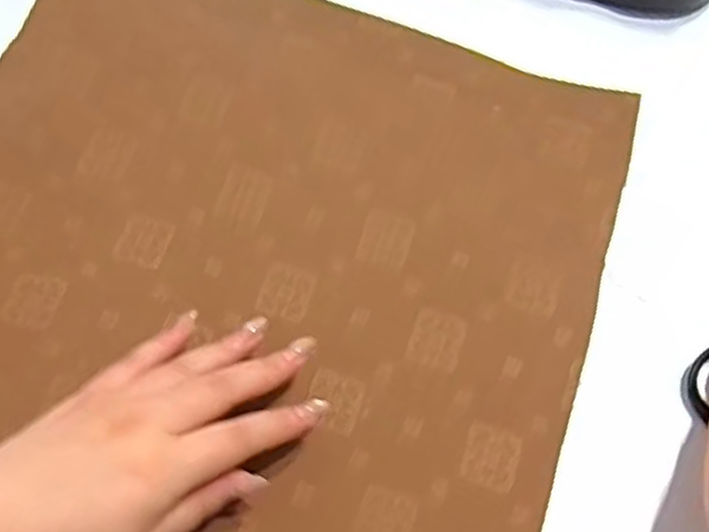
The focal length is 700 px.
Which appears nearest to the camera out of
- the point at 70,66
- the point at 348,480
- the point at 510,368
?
the point at 348,480

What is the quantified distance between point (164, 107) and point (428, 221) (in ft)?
0.603

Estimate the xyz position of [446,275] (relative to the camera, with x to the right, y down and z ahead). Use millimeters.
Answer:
(53, 8, 427)

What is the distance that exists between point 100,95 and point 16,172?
0.076 m

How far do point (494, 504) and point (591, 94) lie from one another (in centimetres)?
27.8

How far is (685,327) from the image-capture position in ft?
1.428

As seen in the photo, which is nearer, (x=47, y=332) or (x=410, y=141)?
(x=47, y=332)

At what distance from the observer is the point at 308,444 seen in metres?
0.372

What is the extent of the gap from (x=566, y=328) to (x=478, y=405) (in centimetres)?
7.0

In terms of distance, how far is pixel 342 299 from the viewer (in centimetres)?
41.1

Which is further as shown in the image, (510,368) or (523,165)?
(523,165)

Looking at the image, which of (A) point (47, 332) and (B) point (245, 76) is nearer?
(A) point (47, 332)

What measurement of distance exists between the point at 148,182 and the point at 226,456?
193mm

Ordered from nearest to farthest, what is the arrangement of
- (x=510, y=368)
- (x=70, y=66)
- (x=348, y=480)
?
1. (x=348, y=480)
2. (x=510, y=368)
3. (x=70, y=66)

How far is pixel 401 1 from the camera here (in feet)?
1.676

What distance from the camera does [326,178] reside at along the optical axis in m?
0.447

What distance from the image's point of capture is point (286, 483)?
0.361 meters

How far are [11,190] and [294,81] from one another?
193 millimetres

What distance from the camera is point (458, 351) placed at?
408 mm

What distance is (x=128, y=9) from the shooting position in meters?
0.485

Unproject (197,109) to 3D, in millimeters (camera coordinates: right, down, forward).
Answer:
(-103, -98, 458)

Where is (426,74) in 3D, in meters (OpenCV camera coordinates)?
(0.044, -0.120, 0.487)

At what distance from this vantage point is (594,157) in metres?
0.481
